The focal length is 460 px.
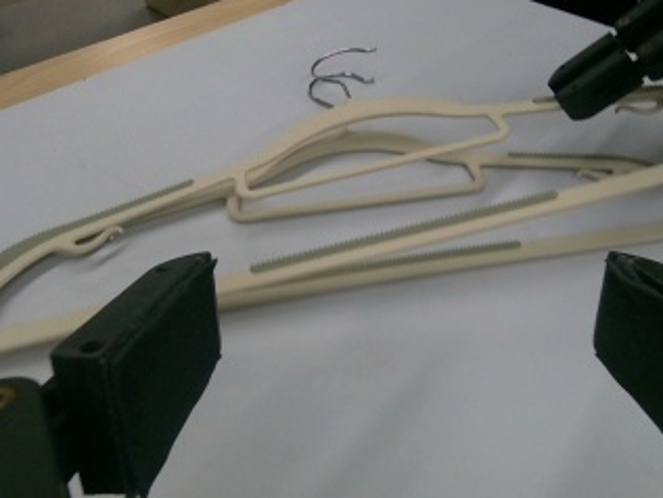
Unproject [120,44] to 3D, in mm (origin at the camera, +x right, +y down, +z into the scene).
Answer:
(-198, -192, 438)

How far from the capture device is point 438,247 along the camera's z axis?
0.788 feet

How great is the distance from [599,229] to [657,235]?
3.1 cm

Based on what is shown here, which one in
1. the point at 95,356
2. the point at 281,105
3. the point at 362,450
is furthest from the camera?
the point at 281,105

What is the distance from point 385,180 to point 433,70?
5.60 inches

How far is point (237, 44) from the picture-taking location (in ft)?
1.283

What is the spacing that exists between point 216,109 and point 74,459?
0.296 metres

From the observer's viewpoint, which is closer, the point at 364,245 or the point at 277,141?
the point at 364,245

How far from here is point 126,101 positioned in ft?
1.109

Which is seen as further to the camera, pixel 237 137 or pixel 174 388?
pixel 237 137

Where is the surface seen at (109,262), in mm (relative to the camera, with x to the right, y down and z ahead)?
(-114, 7, 240)

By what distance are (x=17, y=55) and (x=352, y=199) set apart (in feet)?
6.129

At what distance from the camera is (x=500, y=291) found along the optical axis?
0.222 m

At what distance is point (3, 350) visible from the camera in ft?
0.670

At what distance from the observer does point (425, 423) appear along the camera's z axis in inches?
7.15

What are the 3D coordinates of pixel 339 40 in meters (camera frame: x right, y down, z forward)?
(0.008, -0.182, 0.396)

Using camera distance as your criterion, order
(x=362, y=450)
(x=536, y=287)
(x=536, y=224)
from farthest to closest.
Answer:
(x=536, y=224)
(x=536, y=287)
(x=362, y=450)

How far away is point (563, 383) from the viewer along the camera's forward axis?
190 millimetres

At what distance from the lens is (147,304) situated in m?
0.077

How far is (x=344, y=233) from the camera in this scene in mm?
249

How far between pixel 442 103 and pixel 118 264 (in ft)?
0.686

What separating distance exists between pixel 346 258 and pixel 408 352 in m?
0.058

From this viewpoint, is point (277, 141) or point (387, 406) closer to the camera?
point (387, 406)
